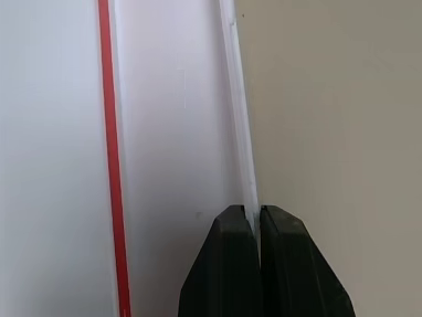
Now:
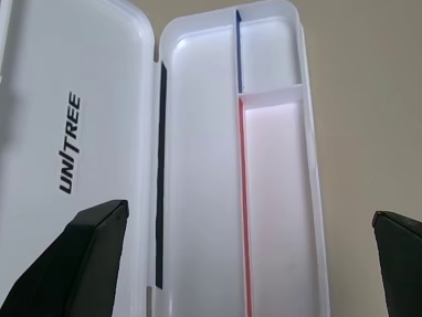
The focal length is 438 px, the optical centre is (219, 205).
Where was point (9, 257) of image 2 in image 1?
out of view
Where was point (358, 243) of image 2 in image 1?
out of view
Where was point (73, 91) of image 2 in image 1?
out of view
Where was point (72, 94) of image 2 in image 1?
out of view
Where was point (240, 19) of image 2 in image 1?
out of view
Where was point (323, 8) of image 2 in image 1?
out of view
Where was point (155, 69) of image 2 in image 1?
out of view
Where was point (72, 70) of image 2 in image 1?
out of view
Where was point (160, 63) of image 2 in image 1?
out of view
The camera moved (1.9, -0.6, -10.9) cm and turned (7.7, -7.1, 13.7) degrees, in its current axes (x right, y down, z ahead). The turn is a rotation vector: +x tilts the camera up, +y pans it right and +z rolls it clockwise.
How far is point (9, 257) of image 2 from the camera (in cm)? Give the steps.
Same point in image 1: out of view, so can't triangulate
Depth ≈ 18.0 cm
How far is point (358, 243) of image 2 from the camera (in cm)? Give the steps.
Same point in image 1: out of view, so can't triangulate
Depth ≈ 21.4 cm
